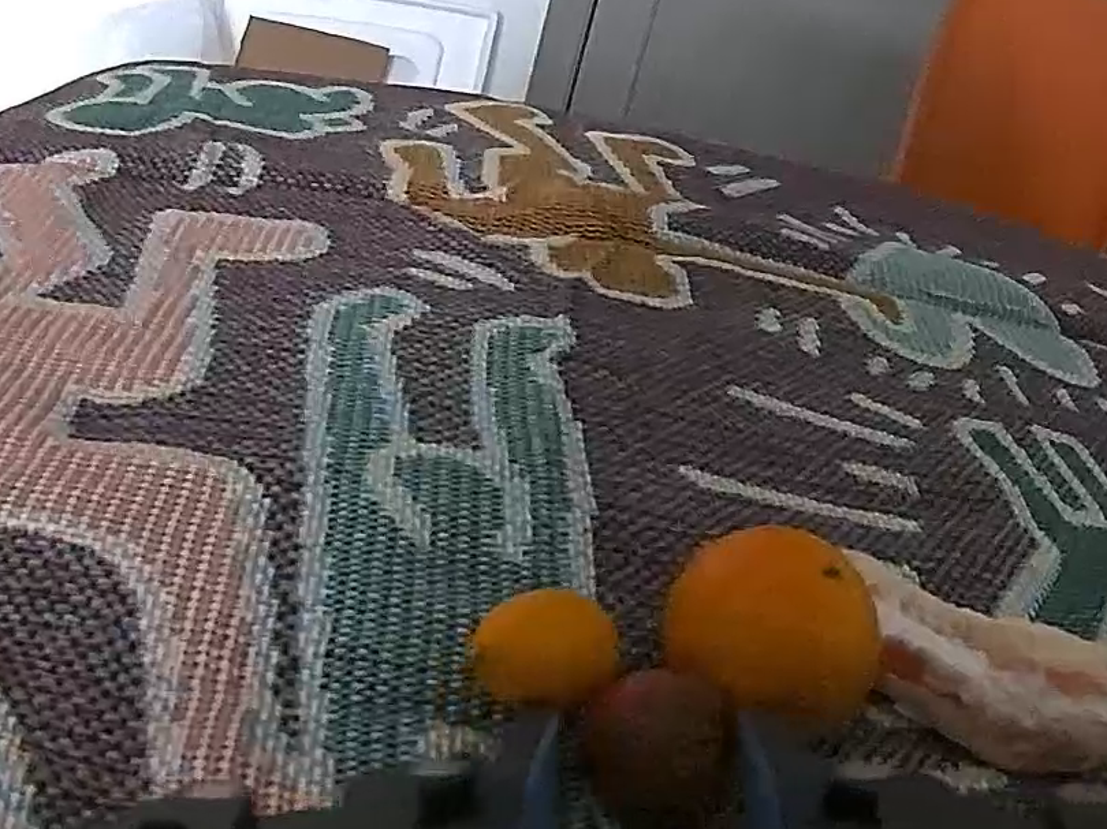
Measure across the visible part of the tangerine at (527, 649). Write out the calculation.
Real size ≈ 2.5 cm
Edges: (469, 649), (619, 649)
Size in pixels = 619 − 469 = 150 px
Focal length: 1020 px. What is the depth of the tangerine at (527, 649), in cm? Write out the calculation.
Depth = focal length × real size ÷ size in pixels = 1020 × 2.5 ÷ 150 = 17.0 cm
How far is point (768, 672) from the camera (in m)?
0.169
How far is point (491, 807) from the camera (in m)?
0.101
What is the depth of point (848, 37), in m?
1.580
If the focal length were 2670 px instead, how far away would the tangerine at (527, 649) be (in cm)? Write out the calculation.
Depth = focal length × real size ÷ size in pixels = 2670 × 2.5 ÷ 150 = 44.5 cm
